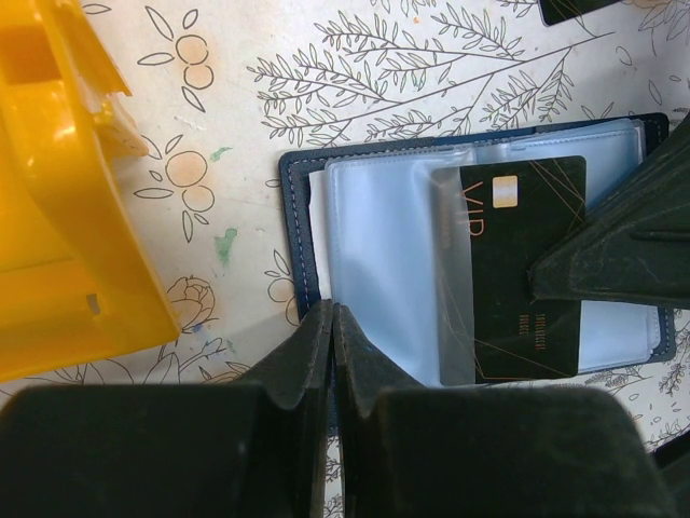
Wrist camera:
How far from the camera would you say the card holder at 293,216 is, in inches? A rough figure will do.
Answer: It's roughly 6 inches from the lens.
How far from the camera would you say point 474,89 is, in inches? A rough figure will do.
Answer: It's roughly 6 inches from the lens.
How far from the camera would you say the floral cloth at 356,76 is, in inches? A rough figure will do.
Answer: It's roughly 6 inches from the lens.
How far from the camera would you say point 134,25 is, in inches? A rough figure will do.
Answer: It's roughly 5 inches from the lens.
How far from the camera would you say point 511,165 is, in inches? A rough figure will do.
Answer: It's roughly 6 inches from the lens.
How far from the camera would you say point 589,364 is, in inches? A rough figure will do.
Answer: It's roughly 7 inches from the lens.
